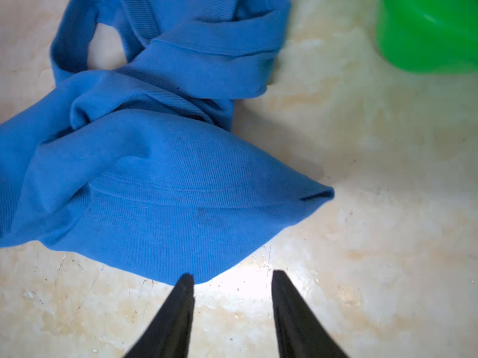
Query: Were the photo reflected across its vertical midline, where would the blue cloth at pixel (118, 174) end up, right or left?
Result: Right.
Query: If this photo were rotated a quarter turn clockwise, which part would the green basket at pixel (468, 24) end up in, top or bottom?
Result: Bottom.
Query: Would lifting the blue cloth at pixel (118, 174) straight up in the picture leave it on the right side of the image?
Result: No.
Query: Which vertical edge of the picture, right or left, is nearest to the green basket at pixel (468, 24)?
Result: Right.
